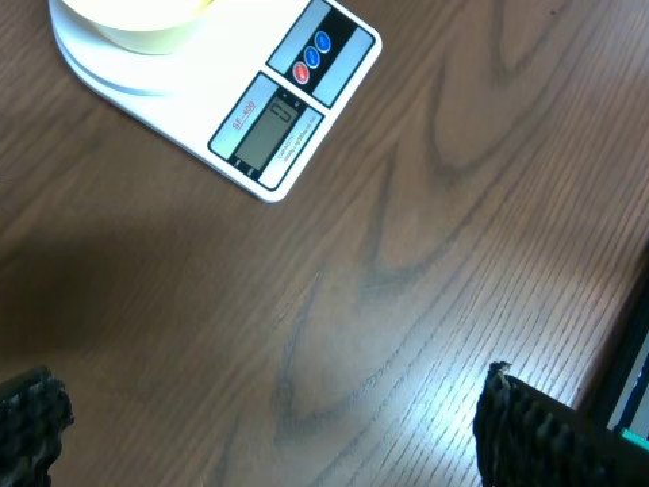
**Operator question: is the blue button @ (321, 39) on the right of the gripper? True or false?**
True.

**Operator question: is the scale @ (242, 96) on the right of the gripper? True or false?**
False.

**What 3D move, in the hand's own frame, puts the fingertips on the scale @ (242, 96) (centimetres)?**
Left 2.2 cm, up 3.1 cm, forward 24.3 cm.

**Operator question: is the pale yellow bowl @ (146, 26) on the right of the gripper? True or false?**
False.

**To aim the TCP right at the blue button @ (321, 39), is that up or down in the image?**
Up.

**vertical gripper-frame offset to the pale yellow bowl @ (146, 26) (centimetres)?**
Up 7.4 cm.

